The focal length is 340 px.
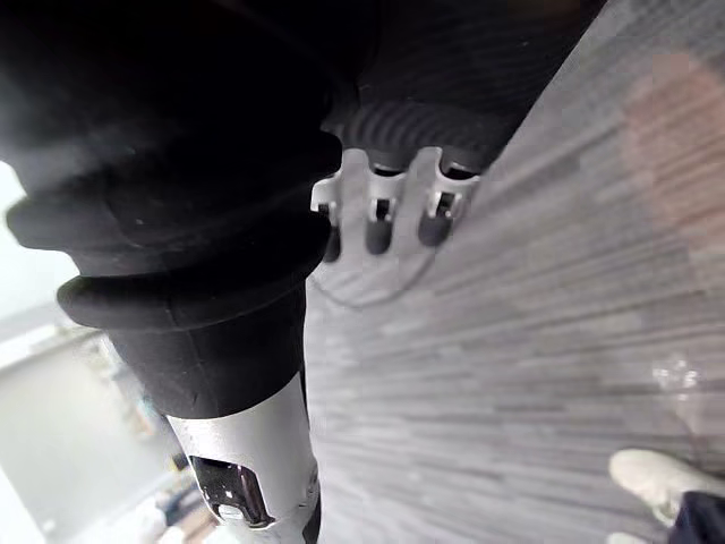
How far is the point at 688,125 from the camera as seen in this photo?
0.43 m

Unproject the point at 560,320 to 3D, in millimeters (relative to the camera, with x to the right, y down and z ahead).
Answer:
(404, 66, 660)

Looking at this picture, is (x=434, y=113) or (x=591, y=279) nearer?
(x=434, y=113)

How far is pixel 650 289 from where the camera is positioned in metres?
0.54

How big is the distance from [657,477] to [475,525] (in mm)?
706

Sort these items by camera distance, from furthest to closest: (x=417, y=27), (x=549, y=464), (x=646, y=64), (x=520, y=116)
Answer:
(x=549, y=464) > (x=646, y=64) > (x=520, y=116) > (x=417, y=27)

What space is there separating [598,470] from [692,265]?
1.633ft

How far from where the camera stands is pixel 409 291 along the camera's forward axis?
2.986ft

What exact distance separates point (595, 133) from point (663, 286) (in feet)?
0.84

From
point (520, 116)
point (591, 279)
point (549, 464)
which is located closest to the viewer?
point (520, 116)

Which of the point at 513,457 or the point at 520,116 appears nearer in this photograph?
the point at 520,116

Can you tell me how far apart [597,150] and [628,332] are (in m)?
0.31

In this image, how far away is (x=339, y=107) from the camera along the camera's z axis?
0.204 feet

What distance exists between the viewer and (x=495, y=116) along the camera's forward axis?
0.238 ft

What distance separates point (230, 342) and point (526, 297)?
0.73m

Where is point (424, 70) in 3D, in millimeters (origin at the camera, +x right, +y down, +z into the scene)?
(13, -39, 63)

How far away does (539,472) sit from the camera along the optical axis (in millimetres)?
857

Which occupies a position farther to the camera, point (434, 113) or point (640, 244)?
point (640, 244)

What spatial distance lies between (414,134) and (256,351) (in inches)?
2.35

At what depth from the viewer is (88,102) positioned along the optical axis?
0.04m

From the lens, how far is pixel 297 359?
0.08m

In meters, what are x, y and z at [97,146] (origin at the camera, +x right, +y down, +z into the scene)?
(-0.032, -0.018, 0.044)

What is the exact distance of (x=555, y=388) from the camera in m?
0.73
